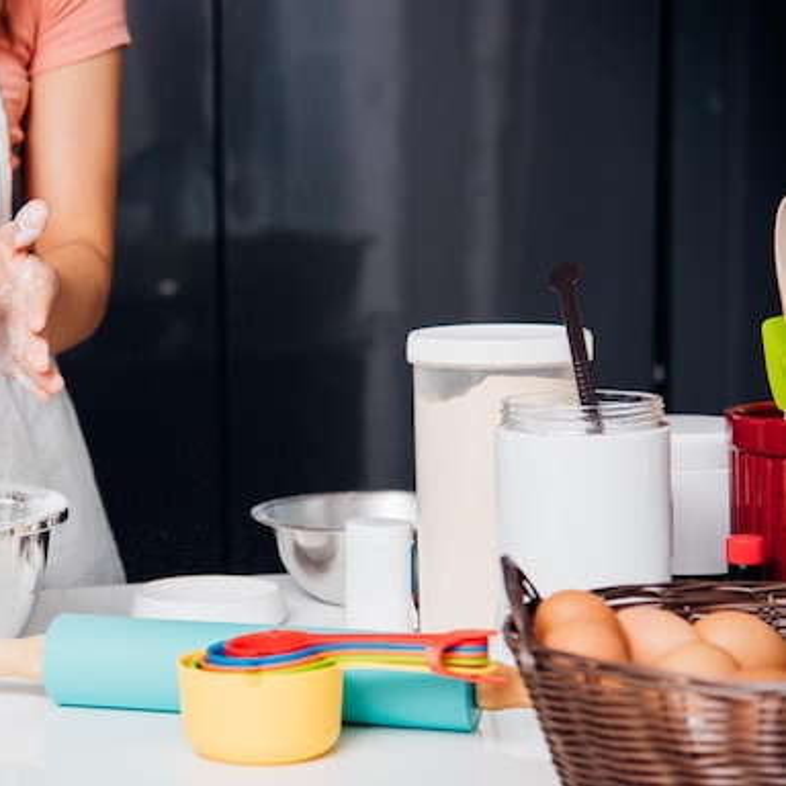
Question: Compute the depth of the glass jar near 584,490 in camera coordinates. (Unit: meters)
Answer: 1.6 meters

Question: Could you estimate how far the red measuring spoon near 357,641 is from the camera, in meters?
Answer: 1.5 meters

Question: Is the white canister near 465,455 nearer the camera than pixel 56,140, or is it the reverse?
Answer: The white canister near 465,455

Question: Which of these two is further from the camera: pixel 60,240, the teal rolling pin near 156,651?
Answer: Pixel 60,240

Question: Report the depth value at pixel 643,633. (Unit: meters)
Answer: 1.4 meters

